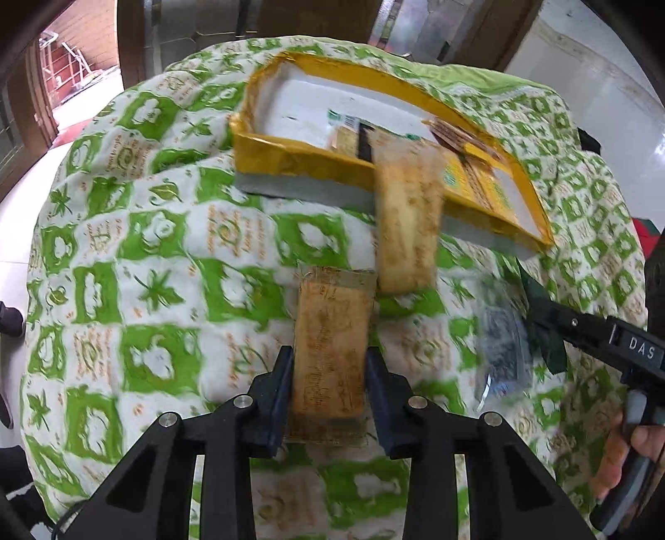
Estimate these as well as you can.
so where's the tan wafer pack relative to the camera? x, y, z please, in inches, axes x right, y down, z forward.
(0.0, 1.0, 4.3)
